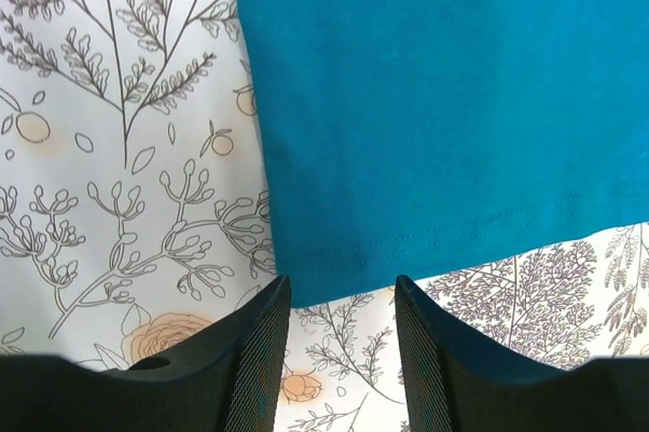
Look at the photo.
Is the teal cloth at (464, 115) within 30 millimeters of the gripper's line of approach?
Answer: no
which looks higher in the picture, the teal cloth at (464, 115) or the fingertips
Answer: the teal cloth at (464, 115)
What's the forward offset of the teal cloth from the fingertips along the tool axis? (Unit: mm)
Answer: 44 millimeters
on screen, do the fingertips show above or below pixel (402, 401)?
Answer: above
